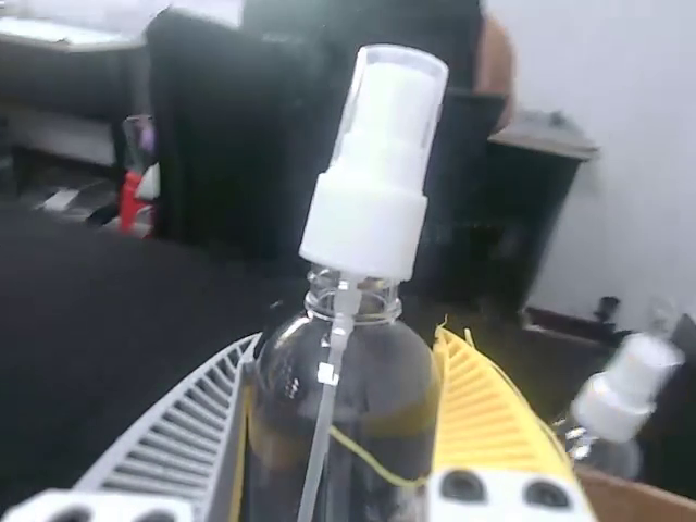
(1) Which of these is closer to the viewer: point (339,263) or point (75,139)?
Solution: point (339,263)
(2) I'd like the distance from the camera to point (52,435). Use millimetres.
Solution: 330 mm
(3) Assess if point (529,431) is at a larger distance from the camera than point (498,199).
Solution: no
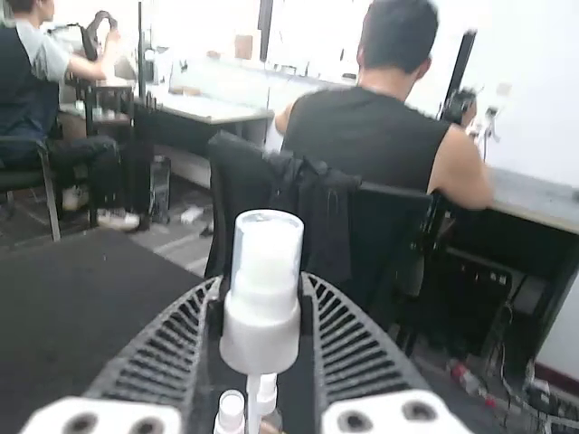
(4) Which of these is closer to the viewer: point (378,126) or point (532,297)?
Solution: point (378,126)
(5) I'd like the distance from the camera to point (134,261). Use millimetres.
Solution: 765 mm
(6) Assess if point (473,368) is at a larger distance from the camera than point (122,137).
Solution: no
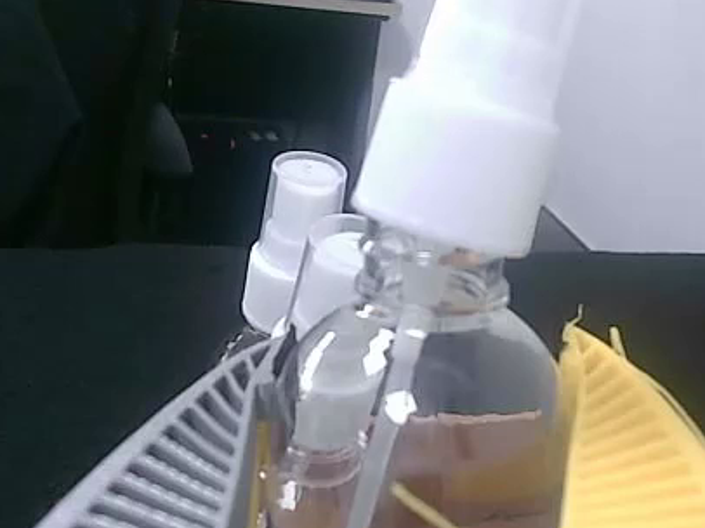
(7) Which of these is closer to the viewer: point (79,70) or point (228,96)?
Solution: point (79,70)
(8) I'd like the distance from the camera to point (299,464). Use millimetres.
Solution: 108 mm
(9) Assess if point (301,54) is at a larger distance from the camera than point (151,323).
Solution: yes
